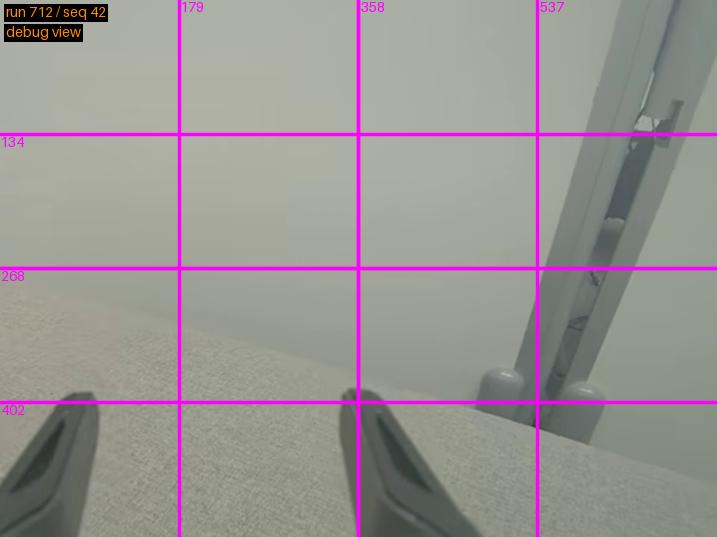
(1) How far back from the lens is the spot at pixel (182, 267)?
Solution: Approx. 30 in
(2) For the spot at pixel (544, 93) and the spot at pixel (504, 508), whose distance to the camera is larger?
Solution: The spot at pixel (544, 93)
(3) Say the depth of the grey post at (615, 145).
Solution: Approx. 22 in
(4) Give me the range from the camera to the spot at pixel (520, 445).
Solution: Approx. 14 in
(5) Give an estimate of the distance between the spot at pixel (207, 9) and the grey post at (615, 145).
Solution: Approx. 15 in
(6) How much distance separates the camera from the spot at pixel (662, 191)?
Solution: Approx. 22 in
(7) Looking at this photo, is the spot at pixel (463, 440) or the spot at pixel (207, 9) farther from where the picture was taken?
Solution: The spot at pixel (207, 9)
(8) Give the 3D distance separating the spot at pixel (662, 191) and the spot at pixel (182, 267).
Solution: Approx. 20 in
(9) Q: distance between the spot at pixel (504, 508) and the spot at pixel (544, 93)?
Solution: Approx. 15 in
